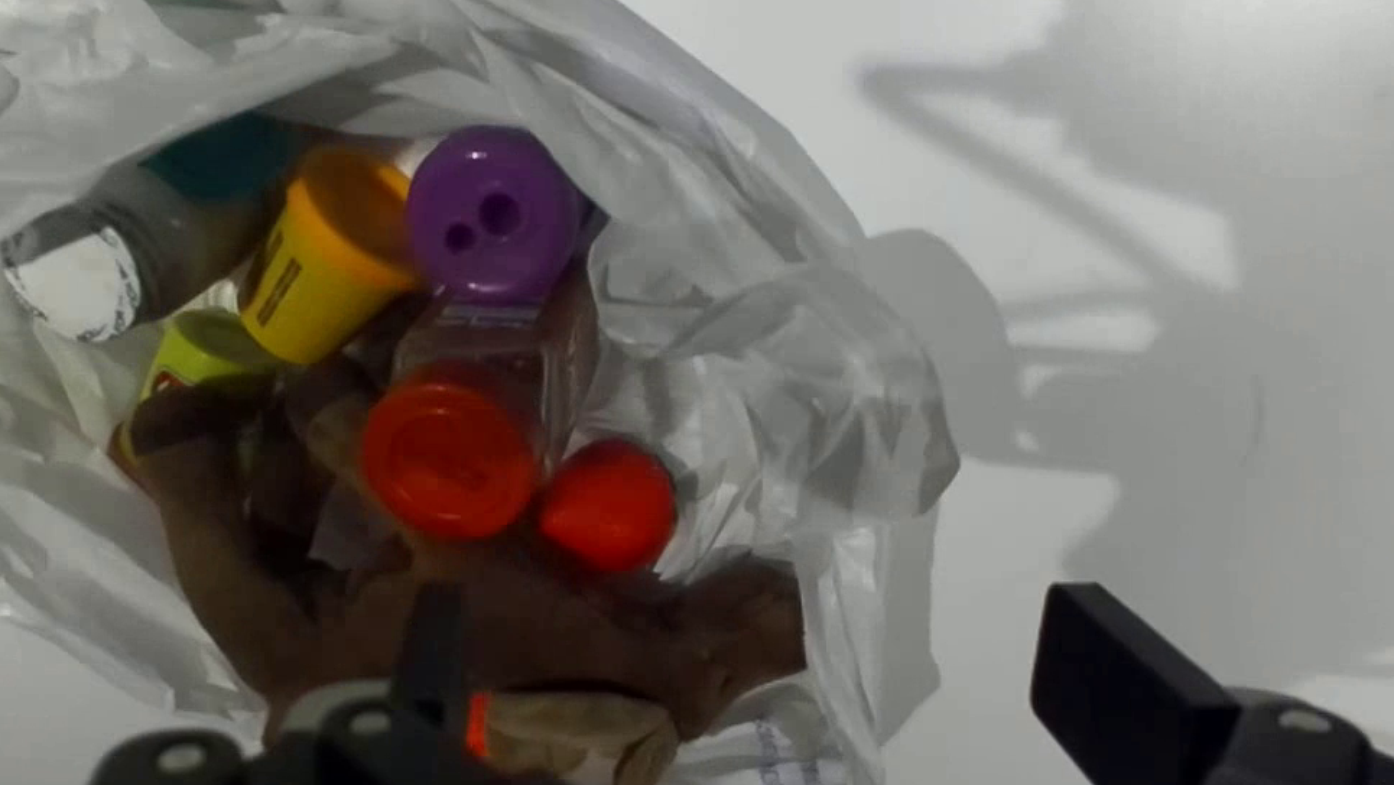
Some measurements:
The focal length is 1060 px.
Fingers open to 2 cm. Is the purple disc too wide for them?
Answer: Yes
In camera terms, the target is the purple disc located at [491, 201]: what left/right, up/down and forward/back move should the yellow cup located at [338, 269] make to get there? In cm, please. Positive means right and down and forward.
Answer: 4.5, -1.2, -2.7
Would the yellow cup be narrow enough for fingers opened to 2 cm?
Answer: No
